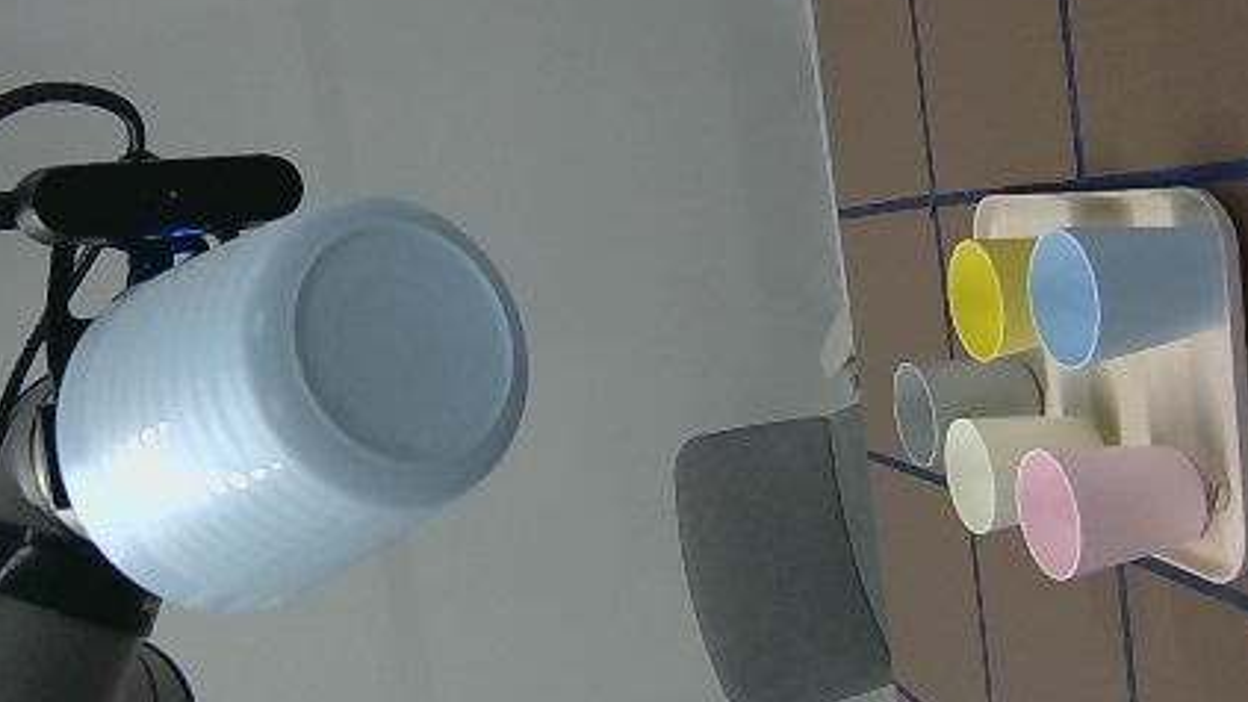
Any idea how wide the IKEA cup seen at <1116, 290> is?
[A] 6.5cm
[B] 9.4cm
A
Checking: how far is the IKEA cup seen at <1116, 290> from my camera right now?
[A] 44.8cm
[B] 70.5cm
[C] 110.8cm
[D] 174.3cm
B
